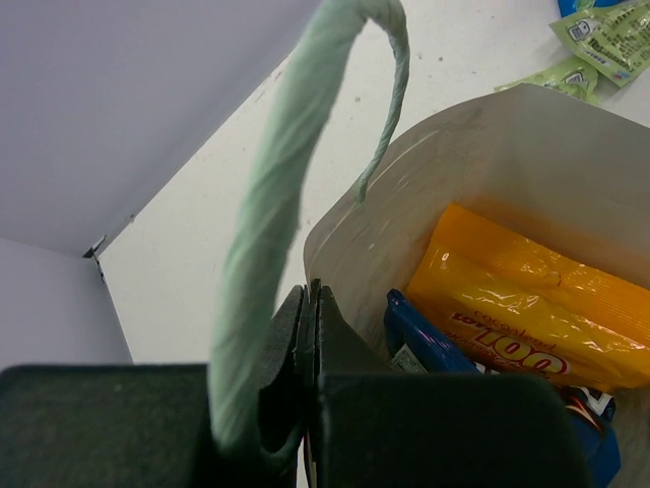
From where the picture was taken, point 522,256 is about 21.7 cm away.
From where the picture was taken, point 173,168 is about 64.4 cm away.
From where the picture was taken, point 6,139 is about 50.9 cm away.
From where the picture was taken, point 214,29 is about 55.0 cm away.
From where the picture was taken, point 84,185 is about 60.8 cm away.
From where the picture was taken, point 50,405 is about 3.2 cm away.
